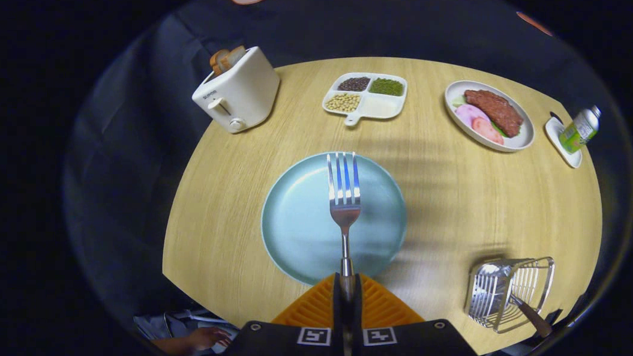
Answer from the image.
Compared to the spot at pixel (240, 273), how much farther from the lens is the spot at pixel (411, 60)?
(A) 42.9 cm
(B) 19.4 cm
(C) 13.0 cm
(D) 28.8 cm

C

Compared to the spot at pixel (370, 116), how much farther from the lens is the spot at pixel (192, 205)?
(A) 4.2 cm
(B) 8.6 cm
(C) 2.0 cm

B

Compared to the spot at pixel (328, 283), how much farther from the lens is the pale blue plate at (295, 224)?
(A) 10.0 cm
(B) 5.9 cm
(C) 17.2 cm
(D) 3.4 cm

C

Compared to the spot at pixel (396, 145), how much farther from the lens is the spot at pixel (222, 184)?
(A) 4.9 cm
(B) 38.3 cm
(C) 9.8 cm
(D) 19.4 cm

C

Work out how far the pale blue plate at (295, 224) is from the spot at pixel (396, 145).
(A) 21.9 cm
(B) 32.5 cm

A

